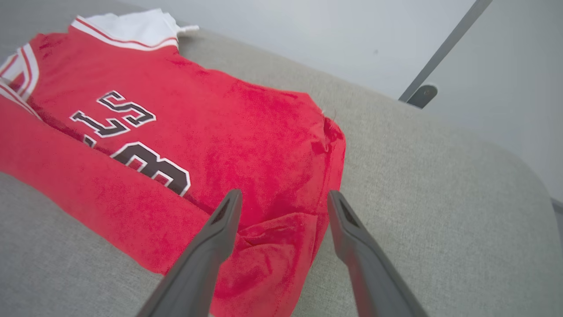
larger camera distance pixel <453, 156> or pixel <212, 140>: pixel <453, 156>
pixel <393, 167> depth value (m): 0.252
pixel <453, 156> to pixel <264, 157> dist (m): 0.245
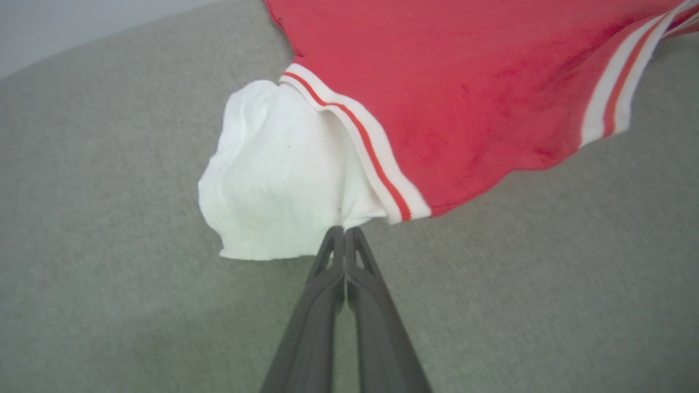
larger camera distance pixel <209, 101> or pixel <72, 332>: pixel <209, 101>
pixel <230, 281> depth value (m): 0.156
pixel <72, 332> to pixel <91, 181> dist (m): 0.103
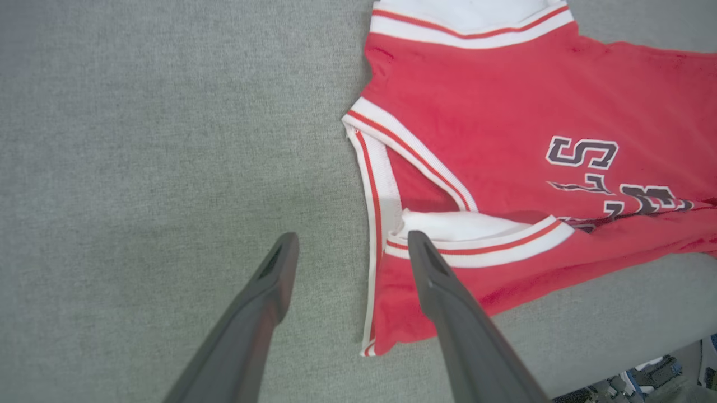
larger camera distance pixel <592, 45> or pixel <409, 387>: pixel <592, 45>
pixel <366, 29> depth value (m): 0.191
pixel <289, 121> to pixel <592, 45> dist (m): 0.267
